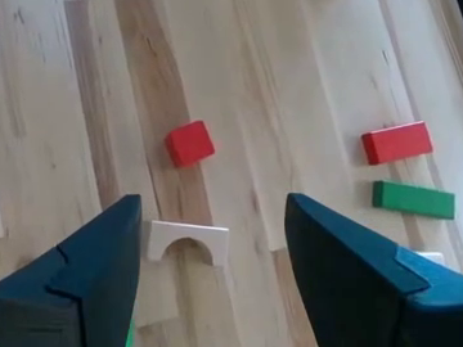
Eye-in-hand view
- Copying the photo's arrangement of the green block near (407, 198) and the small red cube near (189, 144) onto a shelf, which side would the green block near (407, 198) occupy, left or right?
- right
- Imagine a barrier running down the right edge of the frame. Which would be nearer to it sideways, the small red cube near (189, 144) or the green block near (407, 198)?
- the green block
